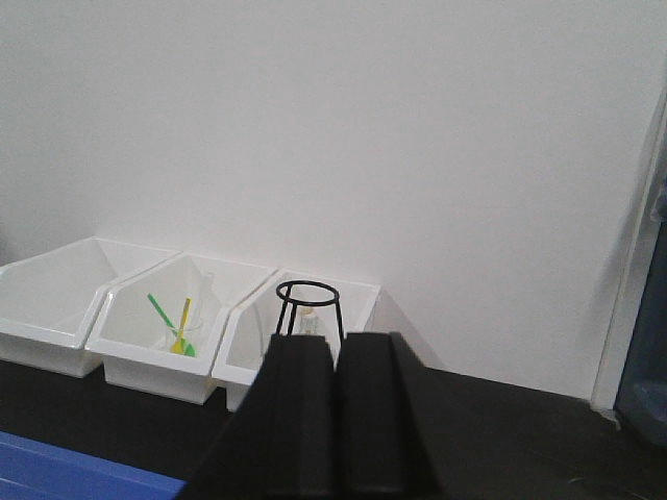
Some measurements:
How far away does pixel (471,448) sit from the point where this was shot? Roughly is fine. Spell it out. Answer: Seventy-five millimetres
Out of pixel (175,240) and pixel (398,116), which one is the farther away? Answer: Pixel (175,240)
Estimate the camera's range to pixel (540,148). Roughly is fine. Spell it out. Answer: Six hundred seventy-two millimetres
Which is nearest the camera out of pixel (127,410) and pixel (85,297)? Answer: Pixel (127,410)
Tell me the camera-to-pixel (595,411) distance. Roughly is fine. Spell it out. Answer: Six hundred ninety-three millimetres
